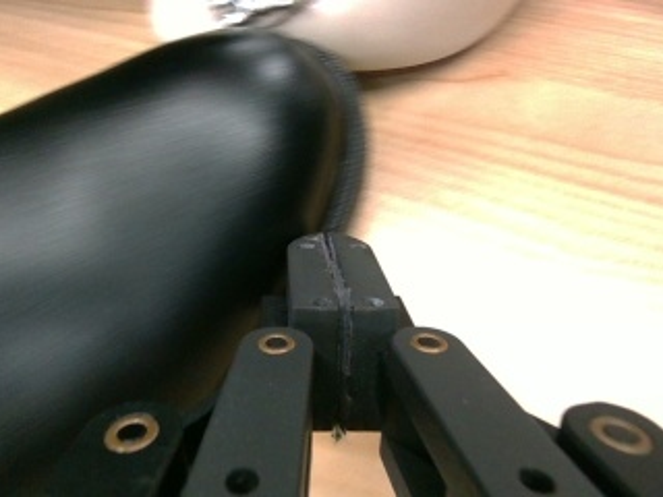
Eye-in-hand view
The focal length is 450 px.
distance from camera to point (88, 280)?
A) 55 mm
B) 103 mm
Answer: B) 103 mm
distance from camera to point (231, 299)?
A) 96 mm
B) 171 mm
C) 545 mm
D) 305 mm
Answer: A) 96 mm
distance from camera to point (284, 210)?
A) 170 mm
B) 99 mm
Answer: B) 99 mm
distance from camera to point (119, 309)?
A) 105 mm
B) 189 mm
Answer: A) 105 mm
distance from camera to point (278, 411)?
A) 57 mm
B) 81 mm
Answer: A) 57 mm
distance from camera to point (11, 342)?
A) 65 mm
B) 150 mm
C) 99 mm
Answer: C) 99 mm
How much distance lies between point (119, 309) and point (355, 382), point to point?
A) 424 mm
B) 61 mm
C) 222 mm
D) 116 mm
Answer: B) 61 mm
